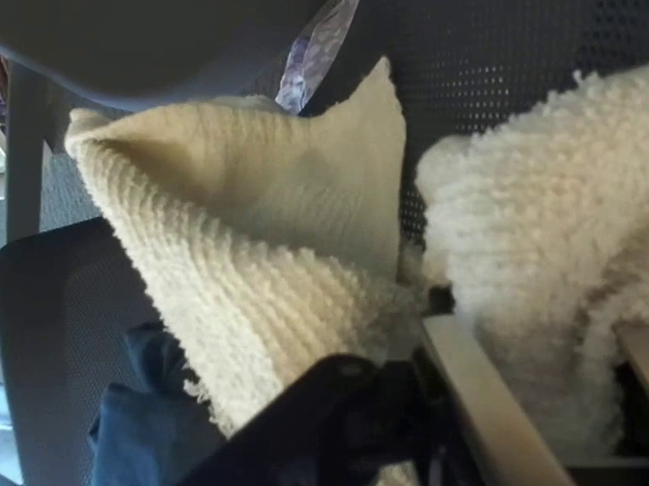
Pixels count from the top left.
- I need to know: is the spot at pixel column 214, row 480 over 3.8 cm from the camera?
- Yes.
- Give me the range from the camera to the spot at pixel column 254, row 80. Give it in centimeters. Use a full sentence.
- The spot at pixel column 254, row 80 lies at roughly 60.1 cm from the camera.
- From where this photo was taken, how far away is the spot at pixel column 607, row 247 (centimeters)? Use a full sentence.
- The spot at pixel column 607, row 247 has a depth from the camera of 11.6 cm.
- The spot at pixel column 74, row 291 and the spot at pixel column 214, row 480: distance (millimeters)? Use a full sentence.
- The spot at pixel column 214, row 480 lies at a distance from the spot at pixel column 74, row 291 of about 432 mm.
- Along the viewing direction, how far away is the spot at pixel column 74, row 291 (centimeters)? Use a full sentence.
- Measured from the camera, the spot at pixel column 74, row 291 is 48.4 cm away.
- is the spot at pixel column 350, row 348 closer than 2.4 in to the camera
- No.
